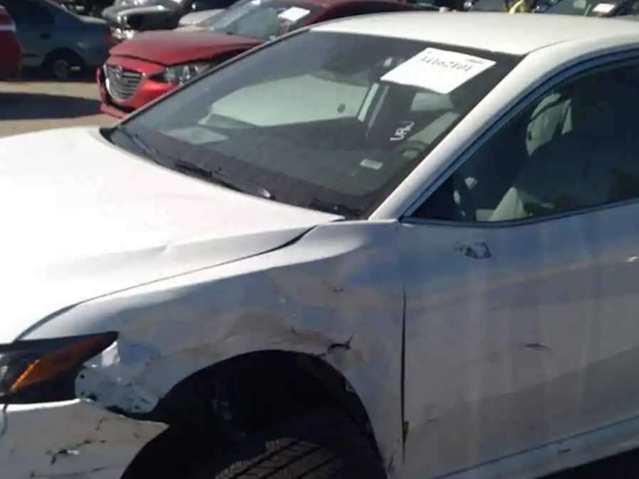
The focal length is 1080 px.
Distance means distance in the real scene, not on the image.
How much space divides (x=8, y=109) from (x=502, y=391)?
1105 centimetres

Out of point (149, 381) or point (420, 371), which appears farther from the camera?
point (420, 371)

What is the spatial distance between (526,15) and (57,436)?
282 centimetres

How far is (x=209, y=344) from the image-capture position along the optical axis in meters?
2.59

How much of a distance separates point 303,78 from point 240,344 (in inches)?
64.8

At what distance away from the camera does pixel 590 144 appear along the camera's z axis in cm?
355

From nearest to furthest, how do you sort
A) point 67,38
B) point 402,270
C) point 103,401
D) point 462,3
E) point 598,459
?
point 103,401, point 402,270, point 598,459, point 67,38, point 462,3

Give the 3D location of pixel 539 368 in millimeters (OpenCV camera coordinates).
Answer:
(656, 385, 3253)

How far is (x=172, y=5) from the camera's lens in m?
18.9

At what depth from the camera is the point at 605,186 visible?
139 inches

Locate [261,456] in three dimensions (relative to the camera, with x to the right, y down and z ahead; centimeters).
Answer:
(-15, 54, 269)

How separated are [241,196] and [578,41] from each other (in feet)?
4.21

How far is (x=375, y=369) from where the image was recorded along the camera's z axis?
2.90 m

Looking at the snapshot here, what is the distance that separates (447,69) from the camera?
357 centimetres

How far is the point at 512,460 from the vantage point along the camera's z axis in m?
3.30

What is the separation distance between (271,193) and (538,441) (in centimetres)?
113

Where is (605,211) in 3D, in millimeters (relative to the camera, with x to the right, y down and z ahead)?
(896, -86, 3447)

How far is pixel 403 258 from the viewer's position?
9.70ft

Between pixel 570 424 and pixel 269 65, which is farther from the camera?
pixel 269 65

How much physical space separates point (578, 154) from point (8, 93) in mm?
12340

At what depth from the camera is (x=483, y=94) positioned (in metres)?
3.33

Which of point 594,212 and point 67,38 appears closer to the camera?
point 594,212

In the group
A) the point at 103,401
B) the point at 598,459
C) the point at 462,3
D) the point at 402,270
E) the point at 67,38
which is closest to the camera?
the point at 103,401
